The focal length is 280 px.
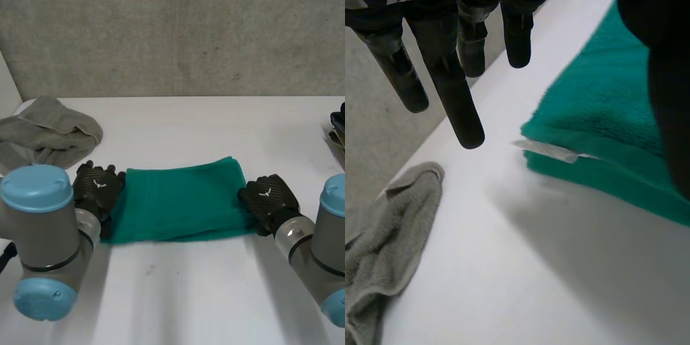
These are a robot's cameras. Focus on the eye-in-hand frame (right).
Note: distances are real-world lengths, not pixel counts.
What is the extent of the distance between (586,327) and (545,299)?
30 mm

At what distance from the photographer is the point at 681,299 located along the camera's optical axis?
131mm

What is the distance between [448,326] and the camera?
0.686 ft

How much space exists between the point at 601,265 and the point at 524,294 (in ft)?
0.18

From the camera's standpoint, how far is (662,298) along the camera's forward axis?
136mm

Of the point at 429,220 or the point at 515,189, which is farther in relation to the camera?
the point at 429,220

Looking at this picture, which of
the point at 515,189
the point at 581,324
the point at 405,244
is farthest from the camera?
the point at 405,244

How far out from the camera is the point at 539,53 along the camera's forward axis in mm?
445

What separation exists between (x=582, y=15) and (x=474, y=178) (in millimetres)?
296

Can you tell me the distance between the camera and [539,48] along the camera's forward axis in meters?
0.46

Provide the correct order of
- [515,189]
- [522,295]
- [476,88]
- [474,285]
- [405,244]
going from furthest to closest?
[476,88]
[405,244]
[515,189]
[474,285]
[522,295]

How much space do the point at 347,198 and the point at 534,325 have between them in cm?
59.5

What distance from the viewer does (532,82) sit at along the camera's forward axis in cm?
38.8

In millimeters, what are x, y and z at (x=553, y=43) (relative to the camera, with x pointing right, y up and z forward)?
(56, 198, 431)

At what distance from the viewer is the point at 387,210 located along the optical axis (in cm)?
34.1

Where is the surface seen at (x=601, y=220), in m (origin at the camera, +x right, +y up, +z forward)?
(0.055, -0.031, 0.182)

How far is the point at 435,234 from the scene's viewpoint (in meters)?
0.31

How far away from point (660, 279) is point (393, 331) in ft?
0.74

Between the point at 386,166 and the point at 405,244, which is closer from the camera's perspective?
the point at 405,244

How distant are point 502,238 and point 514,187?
0.170 ft

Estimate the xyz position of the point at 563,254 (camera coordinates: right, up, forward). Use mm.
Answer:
(30, -54, 184)

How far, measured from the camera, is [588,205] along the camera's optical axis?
19.5 cm
